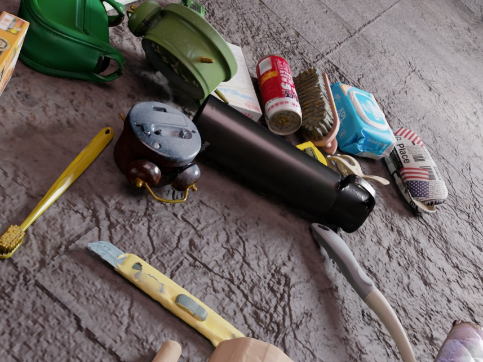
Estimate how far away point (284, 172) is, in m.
0.60
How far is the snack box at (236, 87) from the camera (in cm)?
74.4
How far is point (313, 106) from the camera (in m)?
0.77
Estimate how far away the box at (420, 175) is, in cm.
84.3
